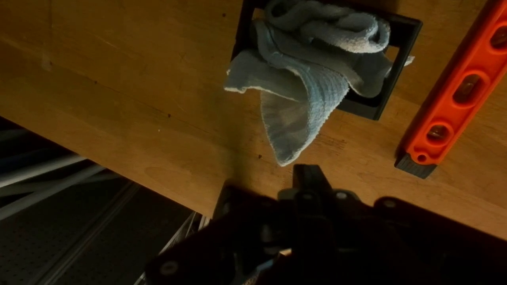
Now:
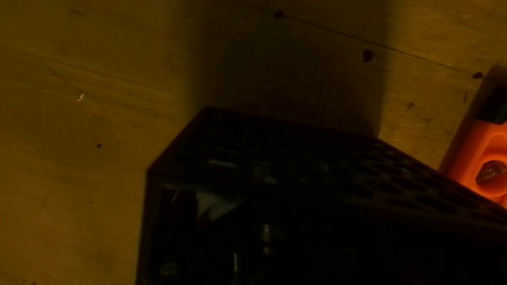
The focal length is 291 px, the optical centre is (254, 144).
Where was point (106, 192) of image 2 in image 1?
[225, 49]
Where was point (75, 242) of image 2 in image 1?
[199, 86]
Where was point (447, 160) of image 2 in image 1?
[476, 28]
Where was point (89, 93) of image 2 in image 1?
out of view
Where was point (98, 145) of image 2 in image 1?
[224, 14]
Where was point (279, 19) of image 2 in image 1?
out of view
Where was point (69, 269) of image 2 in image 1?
[193, 105]
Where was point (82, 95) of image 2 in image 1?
out of view
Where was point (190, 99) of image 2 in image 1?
out of view
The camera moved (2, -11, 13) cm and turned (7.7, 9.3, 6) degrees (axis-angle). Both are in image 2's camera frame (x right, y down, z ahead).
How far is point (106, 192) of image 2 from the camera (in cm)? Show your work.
Match in image 1: (225, 49)
Lens distortion: small
Corrected for the turn = (225, 49) rotated by (-7.7, -9.3, -6) degrees = (170, 94)
Disparity in y = 94 - 192 = -98 px
Pixels from centre = 94 - 144 = -50 px
Depth = (focal length * move down - pixels from centre * move ahead) / disparity = (291 * (-11) - (-50) * 13) / (-98) = (-3201 - (-650)) / (-98) = -2551 / (-98) = 26.0 cm
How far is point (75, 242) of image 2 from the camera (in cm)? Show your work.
Match in image 1: (199, 86)
Lens distortion: small
Corrected for the turn = (199, 86) rotated by (-7.7, -9.3, -6) degrees = (145, 133)
Disparity in y = 133 - 242 = -109 px
Pixels from centre = 133 - 144 = -11 px
Depth = (focal length * move down - pixels from centre * move ahead) / disparity = (291 * (-11) - (-11) * 13) / (-109) = (-3201 - (-143)) / (-109) = -3058 / (-109) = 28.1 cm
